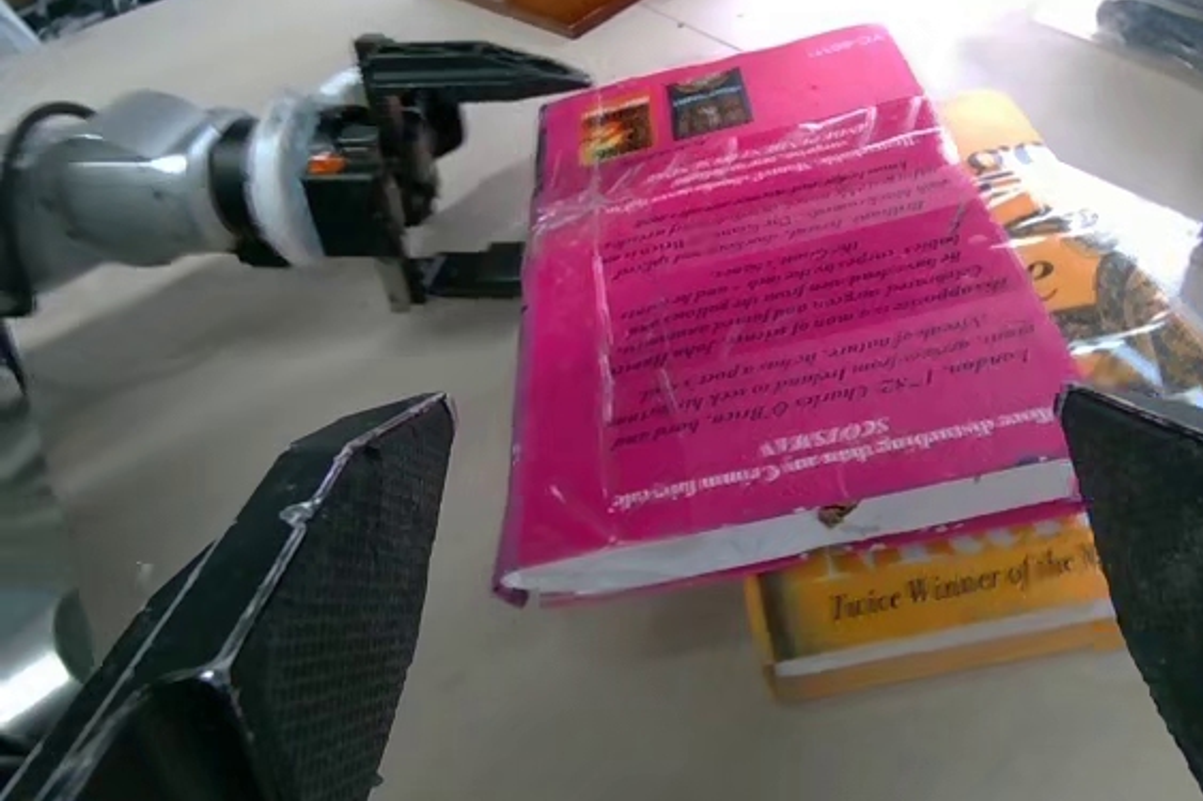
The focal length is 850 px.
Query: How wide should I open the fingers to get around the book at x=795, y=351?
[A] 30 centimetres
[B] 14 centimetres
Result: [B]
